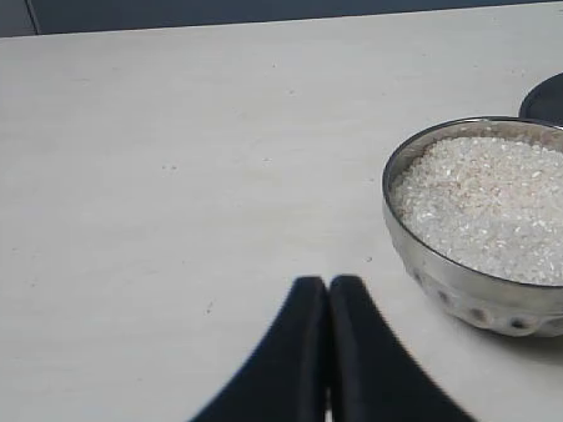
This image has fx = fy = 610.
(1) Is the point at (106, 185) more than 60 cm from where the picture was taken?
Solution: Nope
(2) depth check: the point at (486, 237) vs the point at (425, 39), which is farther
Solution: The point at (425, 39)
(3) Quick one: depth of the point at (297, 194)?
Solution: 43.8 cm
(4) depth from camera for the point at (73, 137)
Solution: 51.9 cm
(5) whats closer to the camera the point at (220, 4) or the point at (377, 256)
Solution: The point at (377, 256)
